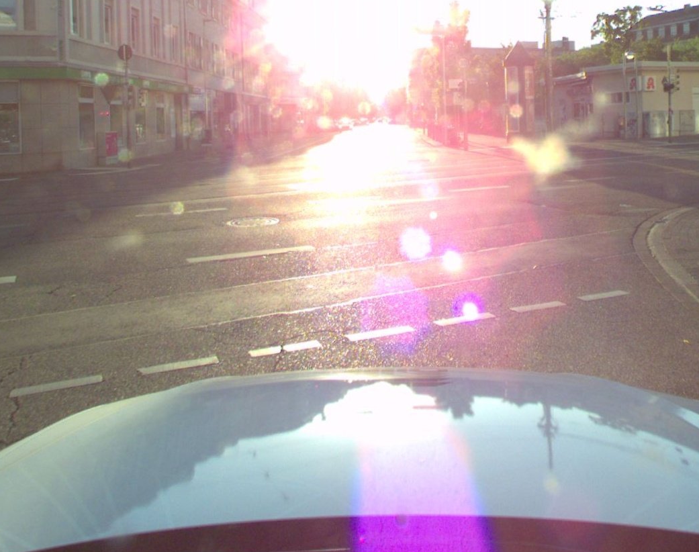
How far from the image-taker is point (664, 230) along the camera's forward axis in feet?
26.8

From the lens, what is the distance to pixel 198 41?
128 feet

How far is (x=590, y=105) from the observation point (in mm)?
36516

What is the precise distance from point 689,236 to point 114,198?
10.9 metres

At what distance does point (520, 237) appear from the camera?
8098mm

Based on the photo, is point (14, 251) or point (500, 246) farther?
point (14, 251)

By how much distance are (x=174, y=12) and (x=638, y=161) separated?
27201mm

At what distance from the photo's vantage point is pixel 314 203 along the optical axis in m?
11.6

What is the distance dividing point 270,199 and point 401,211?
9.84ft

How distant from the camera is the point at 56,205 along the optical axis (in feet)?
42.3

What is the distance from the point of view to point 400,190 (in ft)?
43.1

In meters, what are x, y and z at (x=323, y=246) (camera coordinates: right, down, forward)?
(-0.27, -0.38, 7.88)

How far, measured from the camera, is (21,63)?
22415 mm

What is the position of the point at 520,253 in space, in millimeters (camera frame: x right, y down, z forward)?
(1883, -254, 7093)

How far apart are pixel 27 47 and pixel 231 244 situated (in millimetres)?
18843

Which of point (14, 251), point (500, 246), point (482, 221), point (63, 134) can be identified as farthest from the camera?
point (63, 134)

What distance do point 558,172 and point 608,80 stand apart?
2294 centimetres

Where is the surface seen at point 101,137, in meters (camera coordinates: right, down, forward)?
(-9.92, -5.57, 26.33)

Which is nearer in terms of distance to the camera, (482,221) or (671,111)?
(482,221)

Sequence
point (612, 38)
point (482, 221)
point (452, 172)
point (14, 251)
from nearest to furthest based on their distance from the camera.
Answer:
point (14, 251)
point (482, 221)
point (452, 172)
point (612, 38)

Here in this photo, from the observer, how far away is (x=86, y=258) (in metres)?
7.72

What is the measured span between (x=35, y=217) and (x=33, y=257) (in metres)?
3.45

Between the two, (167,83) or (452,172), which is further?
(167,83)
